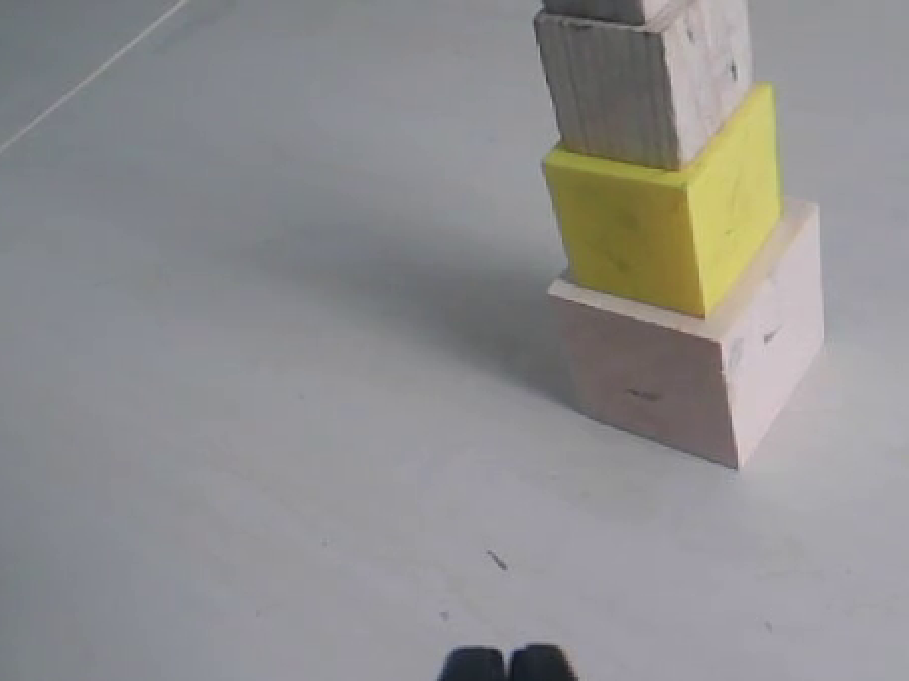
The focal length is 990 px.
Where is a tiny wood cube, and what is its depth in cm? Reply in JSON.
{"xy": [702, 387], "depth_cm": 37.9}
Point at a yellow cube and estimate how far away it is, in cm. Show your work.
Location: (652, 236)
Edges: (566, 251), (778, 186)
Apparent size = sqrt((778 - 566)^2 + (251 - 186)^2) = 222 px
True size: about 8.2 cm
Distance from the camera = focal length * true size / apparent size = 990 * 8.2 / 222 = 36.6 cm
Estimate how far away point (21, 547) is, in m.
0.514
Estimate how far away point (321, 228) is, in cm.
61.9
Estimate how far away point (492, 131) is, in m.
0.630
